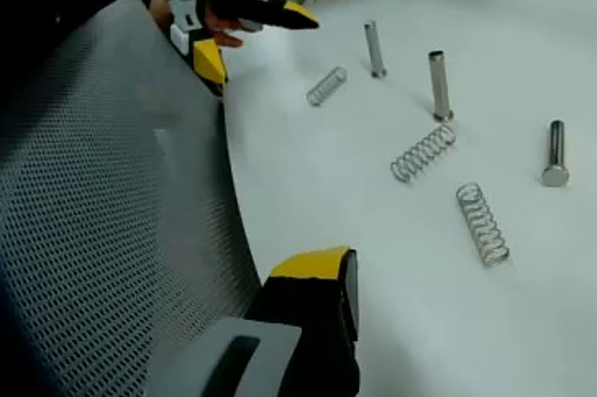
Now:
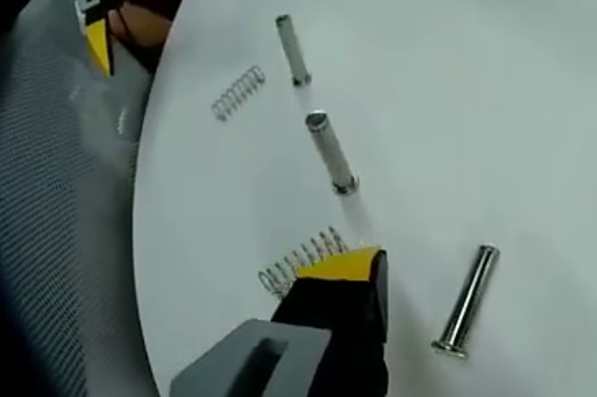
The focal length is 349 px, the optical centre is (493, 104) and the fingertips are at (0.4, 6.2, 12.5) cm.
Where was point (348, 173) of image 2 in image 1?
[447, 105]
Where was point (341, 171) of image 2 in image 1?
[442, 103]
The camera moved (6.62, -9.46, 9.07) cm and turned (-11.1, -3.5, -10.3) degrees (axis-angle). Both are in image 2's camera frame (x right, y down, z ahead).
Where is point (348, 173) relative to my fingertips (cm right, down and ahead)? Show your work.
Match in image 1: (447, 105)
Lens distortion: significant, but it mostly cancels in the depth
Without the rotation = (447, 105) rotated by (11.1, 3.5, 10.3) degrees = (474, 31)
Disparity in y = 31 - 173 = -142 px
Pixels from centre = 31 - 104 = -73 px
Depth = (focal length · move down - pixels from centre · move ahead) / disparity = (349 · (-9.46) - (-73) · 9.07) / (-142) = (-3301.54 - (-662.11)) / (-142) = -2639.43 / (-142) = 18.6 cm
Right of the camera ≈ -8.4 cm
Down from the camera ≈ 3.9 cm
Offset = (right, down, depth) - fingertips = (-8.4, 3.9, 18.6) - (0.4, 6.2, 12.5) = (-8.8, -2.3, 6.1) cm
Between the fingers? no
